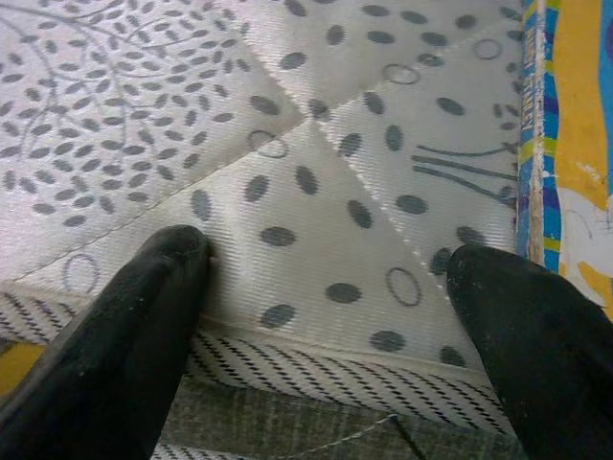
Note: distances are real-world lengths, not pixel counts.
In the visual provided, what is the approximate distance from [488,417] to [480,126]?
0.079 m

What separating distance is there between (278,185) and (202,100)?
37mm

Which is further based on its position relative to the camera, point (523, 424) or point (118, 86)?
point (118, 86)

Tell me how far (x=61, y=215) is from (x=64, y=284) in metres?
0.019

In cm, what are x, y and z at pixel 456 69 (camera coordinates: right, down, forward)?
(4.7, -5.0, 12.3)

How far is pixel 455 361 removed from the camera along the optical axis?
0.091 metres

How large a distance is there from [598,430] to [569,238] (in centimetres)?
5.6

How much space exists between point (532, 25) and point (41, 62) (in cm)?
15.9

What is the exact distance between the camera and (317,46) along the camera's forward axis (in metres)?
0.122

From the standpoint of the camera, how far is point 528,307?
70mm

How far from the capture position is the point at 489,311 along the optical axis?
0.081 m

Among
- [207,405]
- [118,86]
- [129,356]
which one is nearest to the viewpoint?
[129,356]

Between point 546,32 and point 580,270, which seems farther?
point 546,32

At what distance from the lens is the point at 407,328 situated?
94mm

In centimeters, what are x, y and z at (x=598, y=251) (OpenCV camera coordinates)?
(7.5, 0.6, 10.1)

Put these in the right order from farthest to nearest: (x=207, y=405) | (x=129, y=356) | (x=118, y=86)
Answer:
(x=118, y=86)
(x=207, y=405)
(x=129, y=356)

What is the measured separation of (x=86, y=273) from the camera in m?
0.096

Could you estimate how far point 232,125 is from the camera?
0.113 metres

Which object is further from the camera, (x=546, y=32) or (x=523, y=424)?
(x=546, y=32)

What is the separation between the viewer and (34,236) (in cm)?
9.9

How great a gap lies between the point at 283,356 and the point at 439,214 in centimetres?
5.6

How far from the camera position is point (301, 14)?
4.96 inches

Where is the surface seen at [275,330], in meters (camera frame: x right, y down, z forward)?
(-0.008, 0.024, 0.092)
